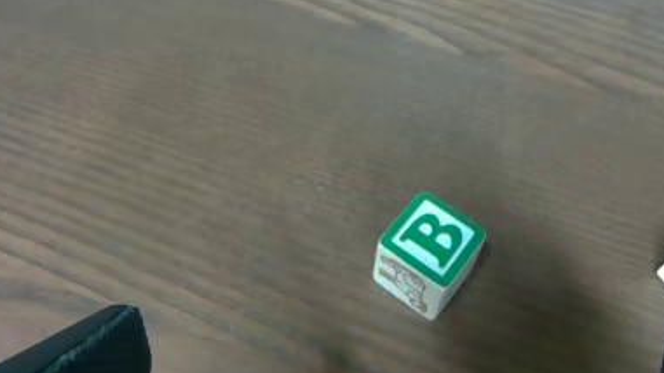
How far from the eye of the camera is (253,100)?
0.914ft

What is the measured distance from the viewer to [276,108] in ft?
0.91

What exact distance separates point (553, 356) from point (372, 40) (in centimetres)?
18.2

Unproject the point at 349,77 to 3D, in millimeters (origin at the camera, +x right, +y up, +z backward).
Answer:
(9, 56, -289)

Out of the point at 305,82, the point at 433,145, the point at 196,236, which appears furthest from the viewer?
the point at 305,82

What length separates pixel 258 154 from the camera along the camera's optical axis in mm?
261

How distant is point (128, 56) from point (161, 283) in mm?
127

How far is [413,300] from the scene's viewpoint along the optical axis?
215 mm

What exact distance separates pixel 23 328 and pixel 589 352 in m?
0.21

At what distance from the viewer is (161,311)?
0.727 feet

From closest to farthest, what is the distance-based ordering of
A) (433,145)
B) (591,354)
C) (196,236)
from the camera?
(591,354) → (196,236) → (433,145)

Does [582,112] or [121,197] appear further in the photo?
[582,112]

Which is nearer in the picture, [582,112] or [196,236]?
[196,236]

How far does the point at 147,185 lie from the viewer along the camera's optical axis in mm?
251

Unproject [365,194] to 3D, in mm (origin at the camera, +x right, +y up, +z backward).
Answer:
(15, -3, -250)

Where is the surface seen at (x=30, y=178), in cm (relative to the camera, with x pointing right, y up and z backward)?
(-12.5, 0.4, -25.3)

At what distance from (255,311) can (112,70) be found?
14.6 centimetres

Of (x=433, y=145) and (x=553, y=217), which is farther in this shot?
(x=433, y=145)

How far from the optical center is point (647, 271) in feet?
0.75

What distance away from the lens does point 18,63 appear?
0.951 feet

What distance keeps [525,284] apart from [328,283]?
0.08m

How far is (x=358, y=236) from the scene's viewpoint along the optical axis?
0.24 metres

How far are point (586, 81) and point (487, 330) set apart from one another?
156 millimetres
